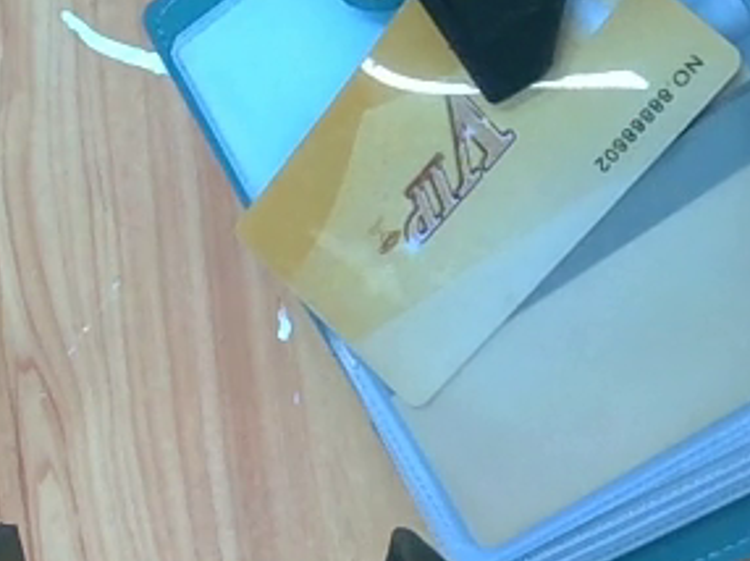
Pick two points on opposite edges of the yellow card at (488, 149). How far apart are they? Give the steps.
True size ≈ 5.4 cm
Edge pixels: (378, 46), (581, 236)
Size in pixels = √((581 − 378)² + (236 − 46)²) = 278 px
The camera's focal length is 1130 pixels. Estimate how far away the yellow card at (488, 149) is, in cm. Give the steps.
Distance from the camera = focal length × true size ÷ size in pixels = 1130 × 5.4 ÷ 278 = 21.9 cm
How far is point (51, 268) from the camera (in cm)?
26.0
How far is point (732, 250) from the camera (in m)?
0.195
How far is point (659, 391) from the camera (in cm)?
19.9
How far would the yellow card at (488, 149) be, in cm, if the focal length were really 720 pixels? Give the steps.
Distance from the camera = focal length × true size ÷ size in pixels = 720 × 5.4 ÷ 278 = 14.0 cm
